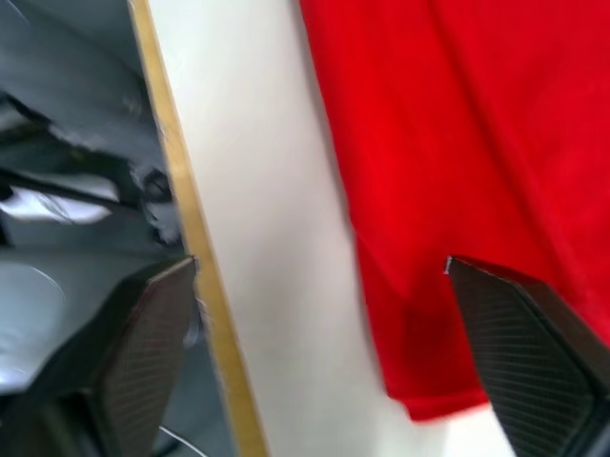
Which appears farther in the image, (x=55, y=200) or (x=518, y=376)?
(x=55, y=200)

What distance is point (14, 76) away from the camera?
0.948 ft

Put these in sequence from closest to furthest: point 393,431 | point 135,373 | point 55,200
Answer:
1. point 135,373
2. point 393,431
3. point 55,200

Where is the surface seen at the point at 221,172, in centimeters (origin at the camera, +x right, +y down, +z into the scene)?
(-2.8, -1.8, 12.4)

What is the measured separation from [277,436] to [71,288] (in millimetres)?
203

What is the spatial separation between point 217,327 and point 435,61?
0.380 feet

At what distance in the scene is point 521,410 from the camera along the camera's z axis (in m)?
0.07

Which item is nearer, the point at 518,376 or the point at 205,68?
the point at 518,376

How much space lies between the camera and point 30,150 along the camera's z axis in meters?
0.82

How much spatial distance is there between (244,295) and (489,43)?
11.9 centimetres

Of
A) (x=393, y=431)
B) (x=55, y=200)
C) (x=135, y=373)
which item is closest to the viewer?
(x=135, y=373)

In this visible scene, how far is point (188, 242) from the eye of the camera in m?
0.12

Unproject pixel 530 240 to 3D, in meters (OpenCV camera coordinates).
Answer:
(0.066, 0.004, 0.109)

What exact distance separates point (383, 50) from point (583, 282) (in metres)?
0.10

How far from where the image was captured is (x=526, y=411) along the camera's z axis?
70mm

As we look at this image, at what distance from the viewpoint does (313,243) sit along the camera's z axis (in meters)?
0.12

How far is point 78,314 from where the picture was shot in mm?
241

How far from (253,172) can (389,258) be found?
52 millimetres

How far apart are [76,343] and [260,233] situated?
6.4cm

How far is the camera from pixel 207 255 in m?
0.12

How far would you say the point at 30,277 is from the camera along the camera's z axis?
224mm

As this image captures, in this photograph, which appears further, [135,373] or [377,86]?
[377,86]

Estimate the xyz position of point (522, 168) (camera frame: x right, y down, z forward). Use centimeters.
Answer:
(6.7, -1.8, 11.4)
